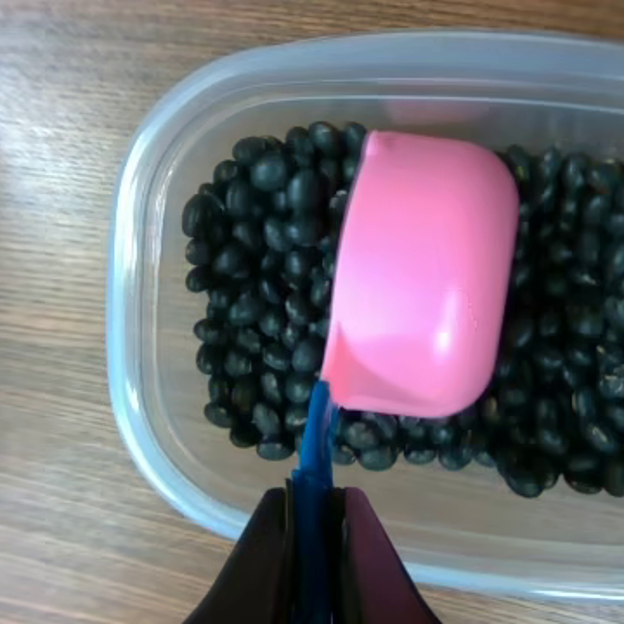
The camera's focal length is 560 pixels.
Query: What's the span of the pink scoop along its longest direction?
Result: about 6.7 centimetres
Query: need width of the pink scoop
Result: about 4.1 centimetres
